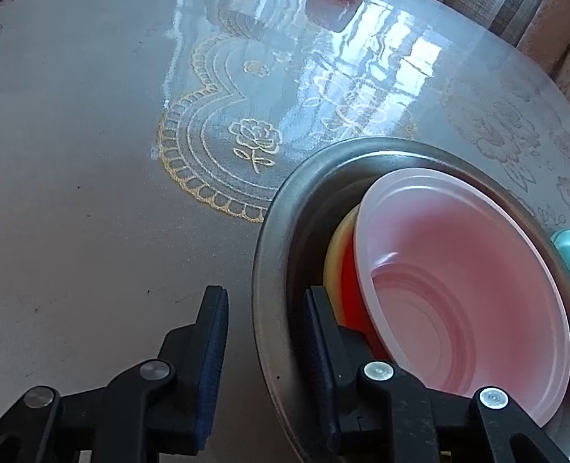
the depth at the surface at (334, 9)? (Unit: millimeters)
414
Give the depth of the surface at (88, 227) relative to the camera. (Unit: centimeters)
15.2
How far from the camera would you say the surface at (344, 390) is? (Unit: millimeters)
77
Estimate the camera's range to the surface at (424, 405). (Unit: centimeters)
7.0
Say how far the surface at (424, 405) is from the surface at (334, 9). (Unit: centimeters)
46.3
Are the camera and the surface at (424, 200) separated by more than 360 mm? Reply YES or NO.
NO
